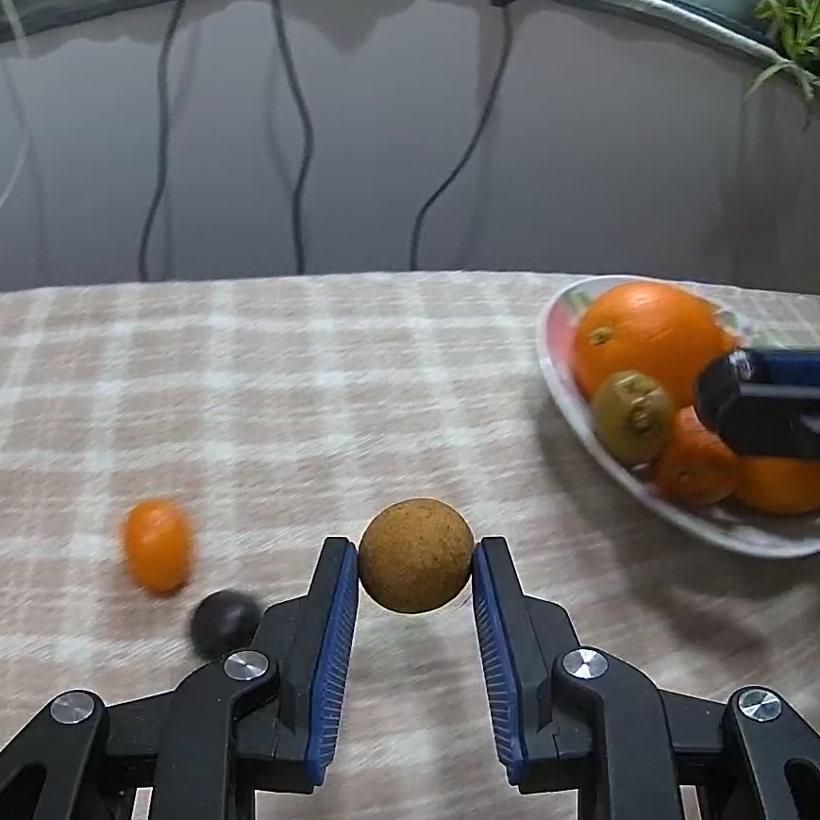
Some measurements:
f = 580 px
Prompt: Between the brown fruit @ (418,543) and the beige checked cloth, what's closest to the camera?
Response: The brown fruit

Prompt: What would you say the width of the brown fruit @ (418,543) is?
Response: Around 2.4 centimeters

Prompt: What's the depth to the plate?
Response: Around 19.9 centimeters

